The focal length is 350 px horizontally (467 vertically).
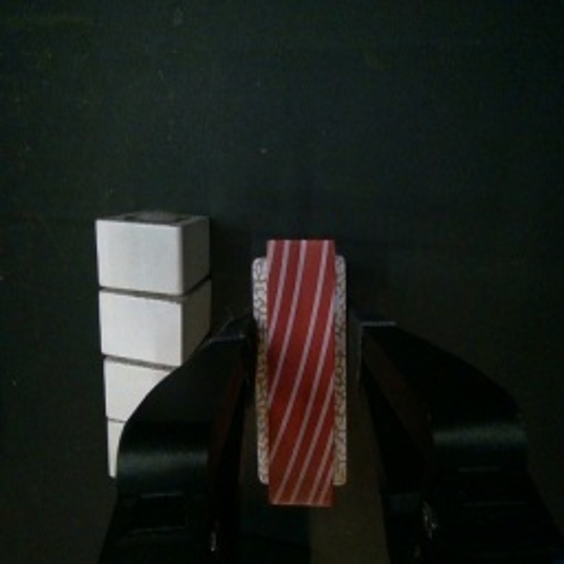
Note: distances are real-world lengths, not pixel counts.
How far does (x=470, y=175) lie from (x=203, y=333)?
0.131m

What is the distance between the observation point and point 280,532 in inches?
7.45

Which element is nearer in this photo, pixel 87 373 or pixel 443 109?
pixel 443 109

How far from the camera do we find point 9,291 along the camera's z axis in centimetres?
19.1

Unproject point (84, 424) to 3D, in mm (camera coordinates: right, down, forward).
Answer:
(-114, 62, 196)

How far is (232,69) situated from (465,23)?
0.099 meters

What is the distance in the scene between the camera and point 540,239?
0.487 feet

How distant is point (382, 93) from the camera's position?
0.149 metres

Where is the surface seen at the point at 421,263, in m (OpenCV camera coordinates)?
(0.063, -0.006, 0.157)

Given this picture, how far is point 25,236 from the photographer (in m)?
0.184

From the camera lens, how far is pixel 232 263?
0.169m

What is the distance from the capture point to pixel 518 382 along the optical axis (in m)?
0.159

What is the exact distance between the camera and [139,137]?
166 mm

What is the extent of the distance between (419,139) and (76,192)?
0.551ft

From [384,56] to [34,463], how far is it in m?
0.254

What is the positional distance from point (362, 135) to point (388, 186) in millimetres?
20

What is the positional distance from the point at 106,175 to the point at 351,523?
0.185 meters

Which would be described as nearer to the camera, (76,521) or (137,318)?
(137,318)

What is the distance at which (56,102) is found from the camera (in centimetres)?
17.0

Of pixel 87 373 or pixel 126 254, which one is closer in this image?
pixel 126 254

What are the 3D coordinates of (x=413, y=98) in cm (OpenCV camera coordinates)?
(5.5, -5.9, 14.7)
